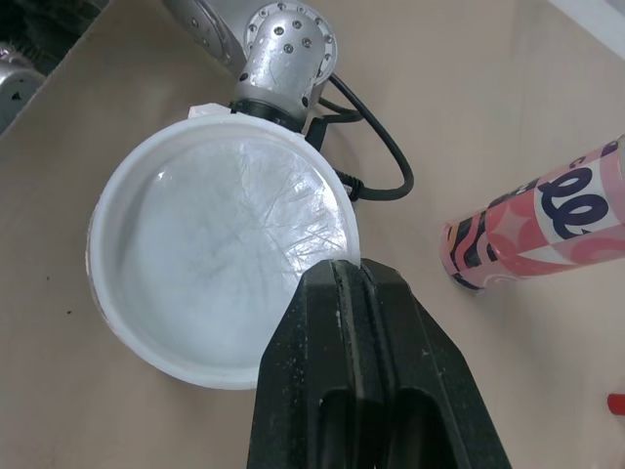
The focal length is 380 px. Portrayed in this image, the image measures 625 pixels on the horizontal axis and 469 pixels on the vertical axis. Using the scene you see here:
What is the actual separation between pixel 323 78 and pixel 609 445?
0.409 m

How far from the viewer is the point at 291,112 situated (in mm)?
231

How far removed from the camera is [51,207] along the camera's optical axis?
0.223 metres

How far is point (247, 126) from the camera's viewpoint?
102mm

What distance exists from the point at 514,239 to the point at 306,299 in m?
0.241

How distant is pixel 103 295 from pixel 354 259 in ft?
0.211

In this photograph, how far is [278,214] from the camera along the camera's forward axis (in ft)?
0.356

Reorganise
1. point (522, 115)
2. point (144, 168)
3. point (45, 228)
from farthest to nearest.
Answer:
point (522, 115) > point (45, 228) > point (144, 168)

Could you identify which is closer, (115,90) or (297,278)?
(297,278)

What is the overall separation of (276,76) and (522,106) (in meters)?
0.337

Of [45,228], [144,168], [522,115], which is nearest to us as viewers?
[144,168]

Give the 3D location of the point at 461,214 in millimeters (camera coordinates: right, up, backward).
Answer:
(135, 19, -348)

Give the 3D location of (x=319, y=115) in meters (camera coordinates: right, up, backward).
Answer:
(0.005, 0.097, -0.309)

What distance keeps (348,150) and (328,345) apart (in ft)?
0.889

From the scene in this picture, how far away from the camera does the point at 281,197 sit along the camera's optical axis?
0.355ft

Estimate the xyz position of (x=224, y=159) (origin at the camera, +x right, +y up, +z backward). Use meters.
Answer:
(-0.025, 0.021, -0.105)

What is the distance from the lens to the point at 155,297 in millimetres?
98

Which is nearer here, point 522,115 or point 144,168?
point 144,168

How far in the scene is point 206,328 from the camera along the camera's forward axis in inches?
3.94

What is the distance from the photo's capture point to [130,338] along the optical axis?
0.301 ft

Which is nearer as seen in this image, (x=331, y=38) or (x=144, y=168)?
(x=144, y=168)

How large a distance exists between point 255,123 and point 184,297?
5.0 cm

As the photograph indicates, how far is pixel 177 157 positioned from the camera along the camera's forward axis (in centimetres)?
10.1
